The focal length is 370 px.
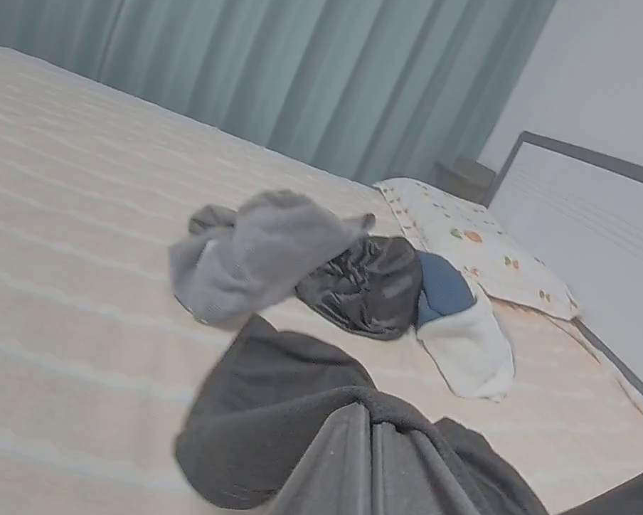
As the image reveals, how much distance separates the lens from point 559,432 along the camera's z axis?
411 mm

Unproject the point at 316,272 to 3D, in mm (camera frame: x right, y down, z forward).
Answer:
(-7, 19, 492)

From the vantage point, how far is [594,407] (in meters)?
0.496

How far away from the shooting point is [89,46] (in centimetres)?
126.8

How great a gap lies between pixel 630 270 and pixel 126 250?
98.8 cm

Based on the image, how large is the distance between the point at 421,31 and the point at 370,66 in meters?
0.276

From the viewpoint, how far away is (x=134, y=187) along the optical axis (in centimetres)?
56.4

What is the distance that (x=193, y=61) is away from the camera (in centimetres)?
133.2

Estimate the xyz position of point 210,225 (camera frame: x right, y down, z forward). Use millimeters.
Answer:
(-157, -44, 516)

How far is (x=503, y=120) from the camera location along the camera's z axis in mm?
1467

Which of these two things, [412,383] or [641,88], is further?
[641,88]

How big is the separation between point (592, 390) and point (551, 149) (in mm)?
860

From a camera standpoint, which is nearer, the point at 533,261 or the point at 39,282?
the point at 39,282

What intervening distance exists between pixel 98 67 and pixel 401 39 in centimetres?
126.8

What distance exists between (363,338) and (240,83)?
127.0 cm

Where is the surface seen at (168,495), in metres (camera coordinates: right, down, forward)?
(-0.103, 0.156, 0.215)

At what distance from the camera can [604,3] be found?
36.77 inches

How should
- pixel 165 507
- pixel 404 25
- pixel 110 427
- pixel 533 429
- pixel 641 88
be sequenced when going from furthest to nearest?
pixel 404 25
pixel 641 88
pixel 533 429
pixel 110 427
pixel 165 507

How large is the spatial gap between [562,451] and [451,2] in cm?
162.2

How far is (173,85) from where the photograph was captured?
53.92 inches

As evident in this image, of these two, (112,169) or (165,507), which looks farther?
(112,169)

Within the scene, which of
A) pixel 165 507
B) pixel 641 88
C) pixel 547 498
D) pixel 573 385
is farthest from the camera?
pixel 641 88

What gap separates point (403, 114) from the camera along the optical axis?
1.514 meters
